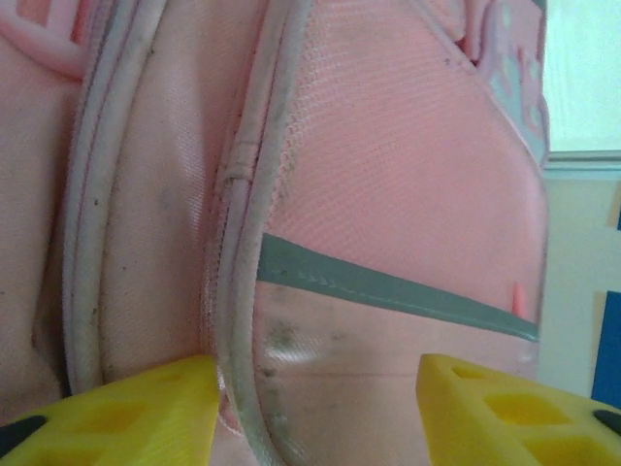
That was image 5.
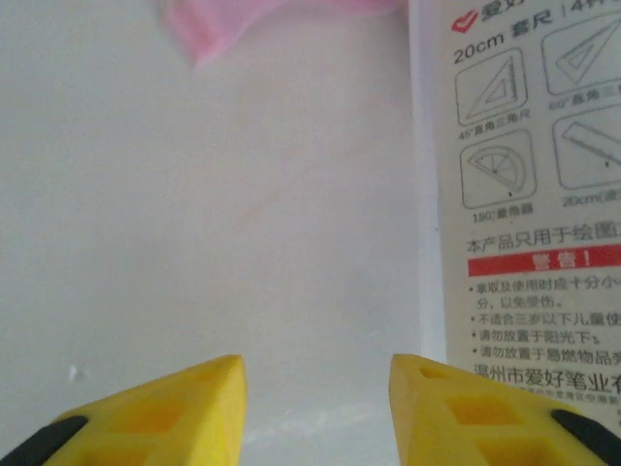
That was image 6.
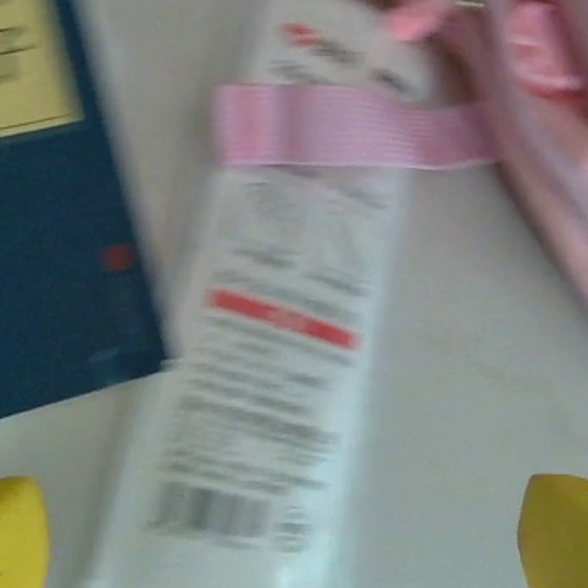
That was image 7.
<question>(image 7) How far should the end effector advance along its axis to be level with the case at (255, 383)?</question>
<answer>around 104 millimetres</answer>
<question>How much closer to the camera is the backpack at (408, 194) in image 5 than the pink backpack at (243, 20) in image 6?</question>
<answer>49 millimetres</answer>
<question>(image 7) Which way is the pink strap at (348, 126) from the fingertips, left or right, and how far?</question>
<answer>right: 23 millimetres</answer>
